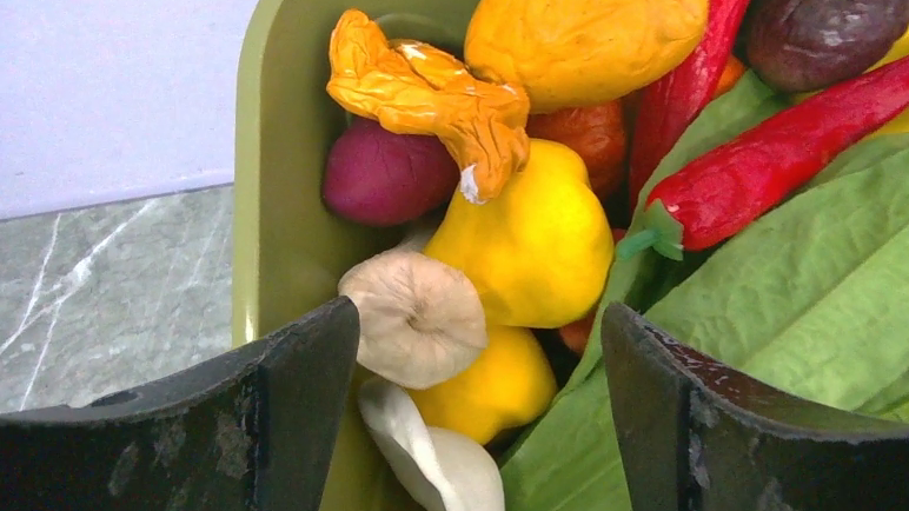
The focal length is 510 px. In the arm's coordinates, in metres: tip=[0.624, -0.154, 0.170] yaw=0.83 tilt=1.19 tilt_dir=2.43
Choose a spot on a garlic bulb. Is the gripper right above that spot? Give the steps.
Garlic bulb: pixel (413, 296)
Spot straight below the gripper: (485, 323)
Gap right in the image ≈ -0.022 m
Gap up in the image ≈ 0.007 m
Image right, in the arm's axes = (cos(yaw), sin(yaw)) = (cos(0.83), sin(0.83)) = (0.675, 0.738)
Image up, in the arm's axes = (-sin(yaw), cos(yaw)) = (-0.738, 0.675)
Move = gap right × image right + gap up × image up = -0.022 × (0.675, 0.738) + 0.007 × (-0.738, 0.675) = (-0.020, -0.012) m
New position = tip + move = (0.624, -0.154) + (-0.020, -0.012) = (0.604, -0.166) m
Length of the move = √((-0.020)² + (-0.012)²) = 0.023 m
Lined up (within 0.02 m)? 0.023 ≥ 0.02, so no
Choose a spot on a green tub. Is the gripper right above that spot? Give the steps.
Green tub: pixel (296, 246)
Spot straight below the gripper: (485, 323)
Gap right in the image ≈ -0.057 m
Gap up in the image ≈ 0.020 m
Image right, in the arm's axes = (cos(yaw), sin(yaw)) = (cos(0.83), sin(0.83)) = (0.675, 0.738)
Image up, in the arm's axes = (-sin(yaw), cos(yaw)) = (-0.738, 0.675)
Move = gap right × image right + gap up × image up = -0.057 × (0.675, 0.738) + 0.020 × (-0.738, 0.675) = (-0.053, -0.029) m
New position = tip + move = (0.624, -0.154) + (-0.053, -0.029) = (0.571, -0.183) m
Length of the move = √((-0.053)² + (-0.029)²) = 0.060 m
Lined up (within 0.02 m)? 0.060 ≥ 0.02, so no
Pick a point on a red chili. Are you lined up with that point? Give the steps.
Red chili: pixel (725, 187)
Spot straight below the gripper: (485, 323)
Gap right in the image ≈ 0.081 m
Gap up in the image ≈ 0.042 m
Image right, in the arm's axes = (cos(yaw), sin(yaw)) = (cos(0.83), sin(0.83)) = (0.675, 0.738)
Image up, in the arm's axes = (-sin(yaw), cos(yaw)) = (-0.738, 0.675)
Move = gap right × image right + gap up × image up = 0.081 × (0.675, 0.738) + 0.042 × (-0.738, 0.675) = (0.024, 0.088) m
New position = tip + move = (0.624, -0.154) + (0.024, 0.088) = (0.648, -0.066) m
Length of the move = √(0.024² + 0.088²) = 0.091 m
Lined up (within 0.02 m)? 0.091 ≥ 0.02, so no
